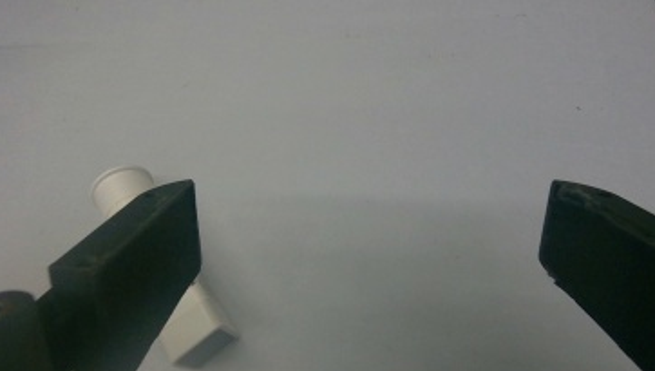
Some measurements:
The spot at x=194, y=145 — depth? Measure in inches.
8.2 inches
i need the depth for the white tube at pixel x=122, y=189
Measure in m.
0.166 meters
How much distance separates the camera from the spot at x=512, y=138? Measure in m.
0.178 meters
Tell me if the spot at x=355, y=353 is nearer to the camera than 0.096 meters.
No
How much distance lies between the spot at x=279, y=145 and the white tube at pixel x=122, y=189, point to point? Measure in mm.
73 millimeters
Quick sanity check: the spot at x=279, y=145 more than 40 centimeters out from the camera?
No
